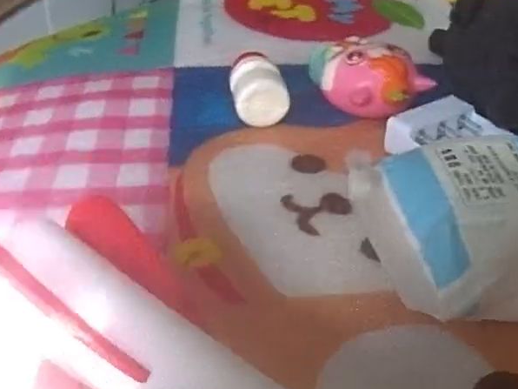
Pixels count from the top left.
**Coming at the black plush toy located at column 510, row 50 from the side opposite the small white bottle located at column 259, row 89: is that the right or left in the camera image? Format: JSON**
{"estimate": "right"}

**If the frame were rotated by two half-turns, where would the pink toy fish sit relative to the small white bottle located at column 259, row 89, left or right? Format: JSON**
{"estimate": "right"}

**To slide the black plush toy until it touches the pink toy fish, which way, right or left, must the black plush toy be pushed as seen in the image? Format: JSON**
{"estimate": "left"}

